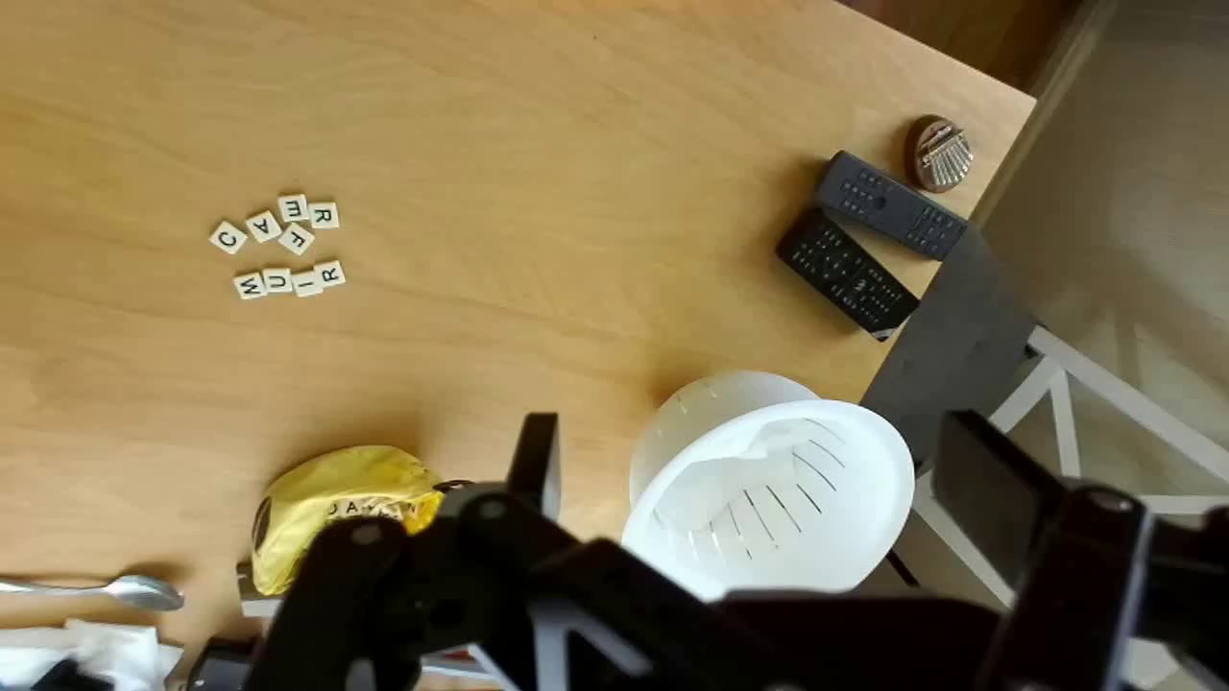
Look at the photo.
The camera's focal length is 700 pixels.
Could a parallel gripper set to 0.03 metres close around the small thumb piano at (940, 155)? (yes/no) no
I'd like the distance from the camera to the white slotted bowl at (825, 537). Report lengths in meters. ~0.673 metres
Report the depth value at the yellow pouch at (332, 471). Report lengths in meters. ~0.609 metres
